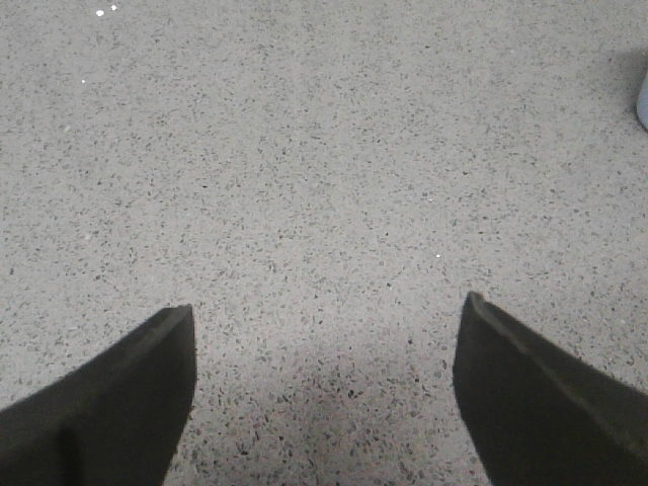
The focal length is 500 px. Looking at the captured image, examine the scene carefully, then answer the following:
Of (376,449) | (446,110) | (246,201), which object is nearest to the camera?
(376,449)

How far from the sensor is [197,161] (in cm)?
32.0

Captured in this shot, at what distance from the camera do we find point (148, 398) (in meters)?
0.09

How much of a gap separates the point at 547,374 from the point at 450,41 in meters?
0.35

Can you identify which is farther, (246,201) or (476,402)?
(246,201)

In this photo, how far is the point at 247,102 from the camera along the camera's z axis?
34.7 centimetres

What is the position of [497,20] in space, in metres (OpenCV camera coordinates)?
(0.136, -0.158, 0.395)

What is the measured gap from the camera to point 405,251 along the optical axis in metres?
0.29

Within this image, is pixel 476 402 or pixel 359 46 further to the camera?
pixel 359 46

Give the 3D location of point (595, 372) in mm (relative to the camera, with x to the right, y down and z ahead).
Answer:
(45, 25, 83)

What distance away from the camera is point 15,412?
0.07m

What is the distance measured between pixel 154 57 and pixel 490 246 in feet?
0.90

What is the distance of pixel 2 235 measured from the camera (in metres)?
0.29

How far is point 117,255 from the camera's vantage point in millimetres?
285

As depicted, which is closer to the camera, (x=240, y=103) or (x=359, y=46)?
(x=240, y=103)

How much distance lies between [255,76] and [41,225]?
0.564 feet

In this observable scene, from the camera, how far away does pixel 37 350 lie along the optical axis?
0.841ft

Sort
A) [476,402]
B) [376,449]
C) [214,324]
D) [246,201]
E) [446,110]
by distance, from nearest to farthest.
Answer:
[476,402] < [376,449] < [214,324] < [246,201] < [446,110]

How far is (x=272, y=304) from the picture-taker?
27.0 centimetres

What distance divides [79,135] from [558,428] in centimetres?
33.3

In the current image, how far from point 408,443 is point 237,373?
0.293 ft

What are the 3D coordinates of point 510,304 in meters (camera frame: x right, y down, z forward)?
(0.101, 0.046, 0.271)
